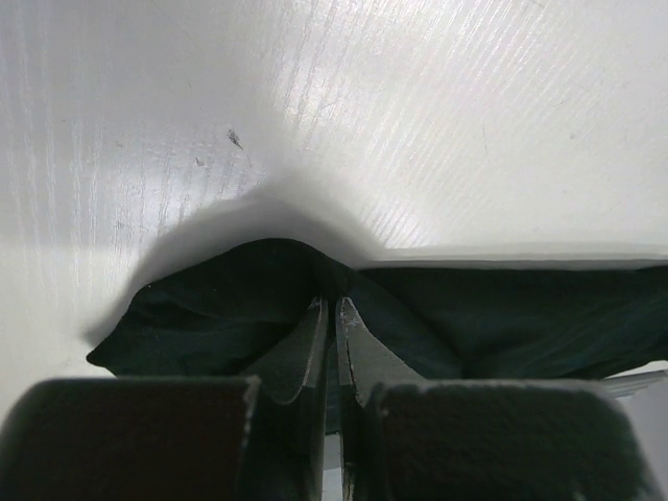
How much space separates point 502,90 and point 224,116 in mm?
92

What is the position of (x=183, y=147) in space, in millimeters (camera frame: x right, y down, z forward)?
(-46, -33, 123)

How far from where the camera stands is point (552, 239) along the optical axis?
22.8 centimetres

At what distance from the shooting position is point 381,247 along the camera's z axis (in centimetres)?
19.0

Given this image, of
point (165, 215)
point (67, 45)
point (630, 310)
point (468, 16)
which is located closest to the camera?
point (67, 45)

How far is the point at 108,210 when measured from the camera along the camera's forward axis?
0.13 meters

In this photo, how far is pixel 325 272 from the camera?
0.17 m

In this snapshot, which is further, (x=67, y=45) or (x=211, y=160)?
(x=211, y=160)

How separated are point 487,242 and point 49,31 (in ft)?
0.63

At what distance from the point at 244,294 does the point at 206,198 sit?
0.04 m

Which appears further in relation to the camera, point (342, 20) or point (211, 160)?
point (211, 160)

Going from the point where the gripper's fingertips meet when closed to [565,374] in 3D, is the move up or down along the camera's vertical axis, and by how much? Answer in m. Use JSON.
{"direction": "down", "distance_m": 0.090}

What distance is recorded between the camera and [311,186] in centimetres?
14.9

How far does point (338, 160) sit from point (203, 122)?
0.05 m

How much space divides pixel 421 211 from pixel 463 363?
0.12 m

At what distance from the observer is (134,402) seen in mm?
32

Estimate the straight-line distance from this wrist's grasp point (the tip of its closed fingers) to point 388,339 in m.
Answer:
0.06

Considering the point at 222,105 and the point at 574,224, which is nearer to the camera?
the point at 222,105

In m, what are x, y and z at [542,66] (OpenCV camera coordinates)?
(0.068, -0.064, 0.135)

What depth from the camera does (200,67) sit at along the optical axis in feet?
0.35

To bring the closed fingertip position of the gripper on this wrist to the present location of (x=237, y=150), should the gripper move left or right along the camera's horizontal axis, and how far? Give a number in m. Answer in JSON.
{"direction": "left", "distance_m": 0.030}

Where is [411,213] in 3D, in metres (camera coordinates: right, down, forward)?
(0.032, -0.019, 0.177)

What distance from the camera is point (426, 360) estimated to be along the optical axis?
0.23 m

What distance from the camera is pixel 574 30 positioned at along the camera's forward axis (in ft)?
0.42

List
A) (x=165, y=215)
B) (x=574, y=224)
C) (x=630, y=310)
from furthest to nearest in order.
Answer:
(x=630, y=310), (x=574, y=224), (x=165, y=215)

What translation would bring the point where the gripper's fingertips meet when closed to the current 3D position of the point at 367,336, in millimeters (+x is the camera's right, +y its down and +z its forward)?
(9, 3, -48)
